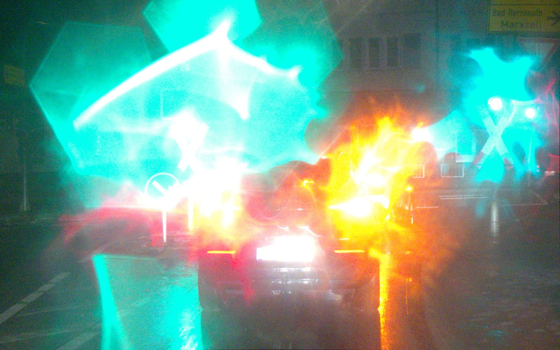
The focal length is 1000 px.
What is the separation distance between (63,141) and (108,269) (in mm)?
28981

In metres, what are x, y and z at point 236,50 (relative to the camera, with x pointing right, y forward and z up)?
(-1.74, 41.89, 5.02)

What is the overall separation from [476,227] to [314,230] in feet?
39.7

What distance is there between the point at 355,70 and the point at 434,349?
33588 millimetres

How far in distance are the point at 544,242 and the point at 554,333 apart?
28.4 feet

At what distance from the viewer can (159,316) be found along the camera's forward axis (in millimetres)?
9378

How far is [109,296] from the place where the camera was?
10788 millimetres

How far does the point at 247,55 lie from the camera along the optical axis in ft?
137

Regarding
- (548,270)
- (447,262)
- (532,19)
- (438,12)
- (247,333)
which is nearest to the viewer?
(247,333)

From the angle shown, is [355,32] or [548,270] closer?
[548,270]

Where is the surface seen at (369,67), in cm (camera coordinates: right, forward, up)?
(377, 4102, 425)

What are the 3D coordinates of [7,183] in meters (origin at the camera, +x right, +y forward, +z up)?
(-11.00, 40.64, -0.49)

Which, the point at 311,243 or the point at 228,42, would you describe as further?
the point at 228,42

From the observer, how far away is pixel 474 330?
27.0 ft

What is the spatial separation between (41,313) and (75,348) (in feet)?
6.44

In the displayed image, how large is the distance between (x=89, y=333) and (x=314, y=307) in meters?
2.02

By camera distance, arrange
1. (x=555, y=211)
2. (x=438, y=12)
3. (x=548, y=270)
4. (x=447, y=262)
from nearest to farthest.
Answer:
(x=548, y=270) < (x=447, y=262) < (x=555, y=211) < (x=438, y=12)

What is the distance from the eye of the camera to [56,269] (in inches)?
541

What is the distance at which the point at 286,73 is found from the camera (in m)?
41.6

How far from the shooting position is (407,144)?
134ft

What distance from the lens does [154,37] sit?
4250 centimetres

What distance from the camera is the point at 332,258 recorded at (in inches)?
359
